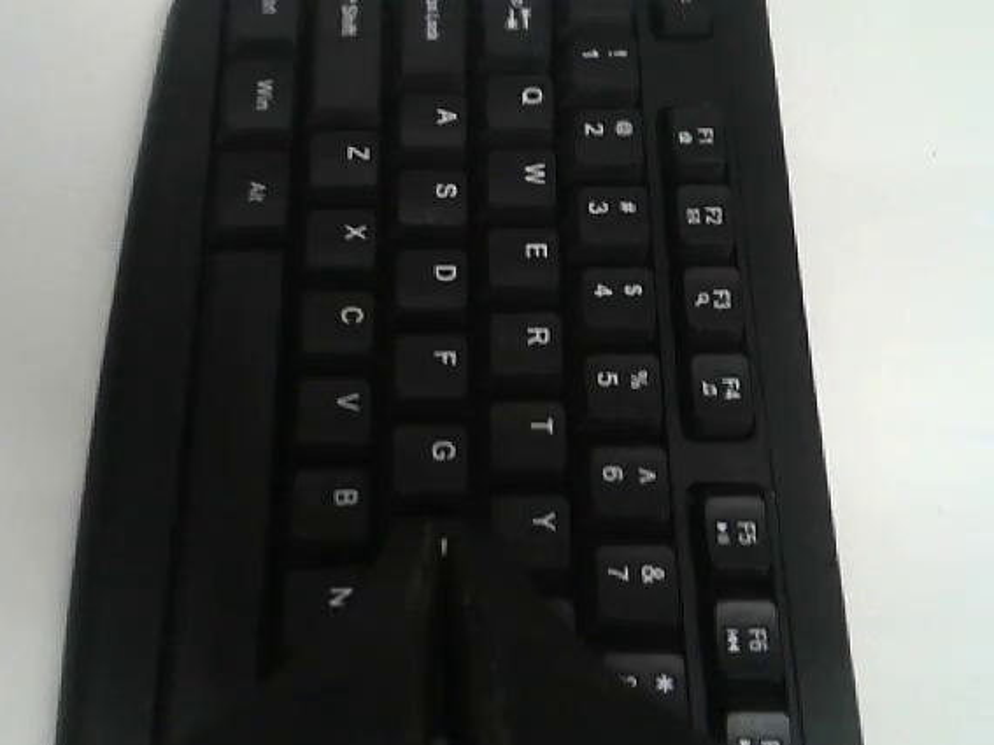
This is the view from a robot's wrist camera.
Question: Please estimate how far the key located at <337, 65> lies ahead of the gripper tips along its pointing axis.
Options: 0.161 m | 0.103 m
Answer: 0.103 m

Question: Distance from the end of the fingers to the keyboard located at <458, 255>, please.
Options: 0.048 m | 0.083 m
Answer: 0.083 m

Question: To line the tool tip up with the key located at <337, 65>, do you move up or down in the image?
Options: down | up
Answer: up

Question: Which direction and how far sideways to align the fingertips with the key located at <337, 65>?
Options: 0.021 m to the right | 0.021 m to the left
Answer: 0.021 m to the left

